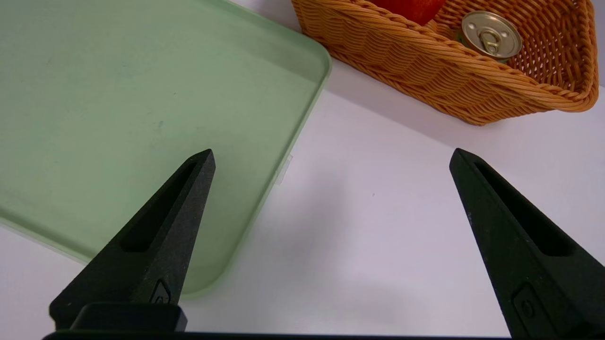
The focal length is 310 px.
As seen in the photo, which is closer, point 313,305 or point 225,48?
point 313,305

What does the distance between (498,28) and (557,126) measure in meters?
0.136

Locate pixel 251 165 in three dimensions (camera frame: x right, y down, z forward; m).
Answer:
(-0.044, -0.005, 0.256)

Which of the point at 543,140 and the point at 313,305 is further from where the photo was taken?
the point at 543,140

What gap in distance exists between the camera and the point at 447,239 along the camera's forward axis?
264mm

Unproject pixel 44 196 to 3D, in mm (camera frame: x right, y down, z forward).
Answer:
(-184, 17, 215)

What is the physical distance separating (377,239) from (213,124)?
169 mm

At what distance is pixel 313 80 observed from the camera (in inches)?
12.19

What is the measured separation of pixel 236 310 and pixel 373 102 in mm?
229

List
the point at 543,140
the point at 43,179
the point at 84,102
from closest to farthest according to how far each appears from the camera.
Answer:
the point at 43,179, the point at 84,102, the point at 543,140

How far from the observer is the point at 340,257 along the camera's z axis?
23.9 centimetres

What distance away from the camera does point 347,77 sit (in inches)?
12.70

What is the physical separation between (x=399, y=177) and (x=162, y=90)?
226 mm

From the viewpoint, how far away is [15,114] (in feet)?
0.776

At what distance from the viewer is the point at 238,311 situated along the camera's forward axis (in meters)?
0.209

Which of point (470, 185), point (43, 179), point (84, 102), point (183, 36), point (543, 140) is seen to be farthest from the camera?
point (543, 140)

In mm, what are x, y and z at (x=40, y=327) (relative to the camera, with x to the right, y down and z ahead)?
(-160, 94, 184)

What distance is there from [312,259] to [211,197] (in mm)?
91

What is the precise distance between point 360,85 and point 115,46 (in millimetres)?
238

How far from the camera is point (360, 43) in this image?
0.287 metres

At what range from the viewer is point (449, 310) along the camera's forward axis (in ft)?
0.778

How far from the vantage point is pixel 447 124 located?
32.2 cm

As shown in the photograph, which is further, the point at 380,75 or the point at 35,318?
the point at 380,75
